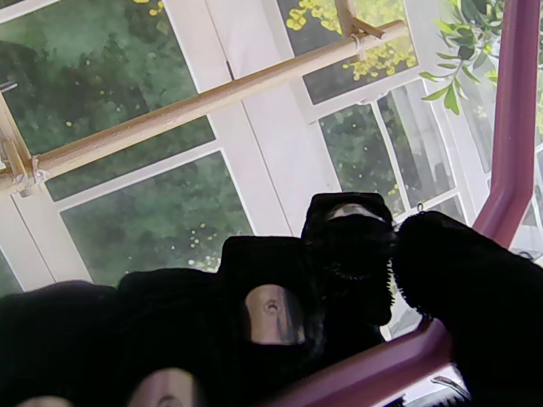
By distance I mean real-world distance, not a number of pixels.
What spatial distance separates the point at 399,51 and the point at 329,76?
112mm

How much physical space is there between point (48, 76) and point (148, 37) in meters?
0.125

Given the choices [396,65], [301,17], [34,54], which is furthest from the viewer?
[396,65]

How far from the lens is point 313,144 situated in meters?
0.528

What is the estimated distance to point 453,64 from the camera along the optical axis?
1.843ft

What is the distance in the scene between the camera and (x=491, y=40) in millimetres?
565

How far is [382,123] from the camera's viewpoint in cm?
54.8

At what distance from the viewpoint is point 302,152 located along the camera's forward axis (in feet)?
1.723

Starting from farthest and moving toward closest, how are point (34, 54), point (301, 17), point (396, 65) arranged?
point (396, 65) > point (301, 17) > point (34, 54)

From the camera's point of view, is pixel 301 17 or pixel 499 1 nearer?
pixel 301 17

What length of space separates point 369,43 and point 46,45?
36.0 centimetres

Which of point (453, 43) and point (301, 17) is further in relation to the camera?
point (453, 43)

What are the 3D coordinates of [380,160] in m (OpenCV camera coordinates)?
(0.161, -0.064, 0.556)

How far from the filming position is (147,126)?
0.840ft

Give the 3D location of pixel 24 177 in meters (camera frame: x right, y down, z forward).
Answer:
(-0.148, -0.016, 0.217)

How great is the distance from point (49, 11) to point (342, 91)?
0.371 m

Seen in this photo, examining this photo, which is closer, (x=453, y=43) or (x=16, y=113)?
(x=16, y=113)

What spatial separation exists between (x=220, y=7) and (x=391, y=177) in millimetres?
332

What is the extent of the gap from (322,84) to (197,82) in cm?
17.0

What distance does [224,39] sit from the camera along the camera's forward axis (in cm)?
46.8

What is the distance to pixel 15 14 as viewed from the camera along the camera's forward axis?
0.409 meters

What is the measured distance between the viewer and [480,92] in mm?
580

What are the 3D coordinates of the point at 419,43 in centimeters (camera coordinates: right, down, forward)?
(21.1, -22.9, 54.0)
